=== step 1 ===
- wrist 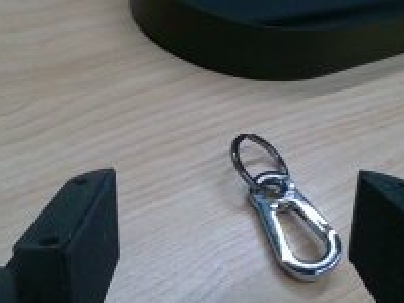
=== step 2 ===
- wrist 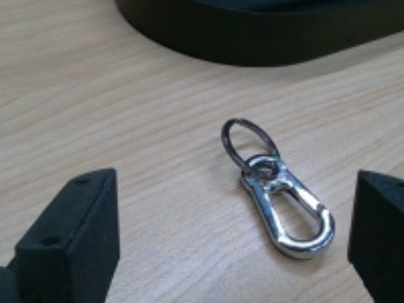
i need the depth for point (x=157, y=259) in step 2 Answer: 15.1 cm
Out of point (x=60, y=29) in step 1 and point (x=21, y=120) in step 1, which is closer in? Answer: Point (x=21, y=120) in step 1
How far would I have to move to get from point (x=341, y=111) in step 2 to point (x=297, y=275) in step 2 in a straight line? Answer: 10.3 cm
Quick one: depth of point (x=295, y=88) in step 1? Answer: 24.0 cm
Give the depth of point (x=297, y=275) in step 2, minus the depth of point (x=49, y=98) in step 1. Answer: -5.4 cm
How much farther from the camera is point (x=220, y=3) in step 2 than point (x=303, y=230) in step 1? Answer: 11.3 cm
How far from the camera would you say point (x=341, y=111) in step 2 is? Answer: 22.5 cm
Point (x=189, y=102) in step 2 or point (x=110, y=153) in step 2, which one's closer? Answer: Point (x=110, y=153) in step 2
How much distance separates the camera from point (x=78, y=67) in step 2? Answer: 22.2 cm
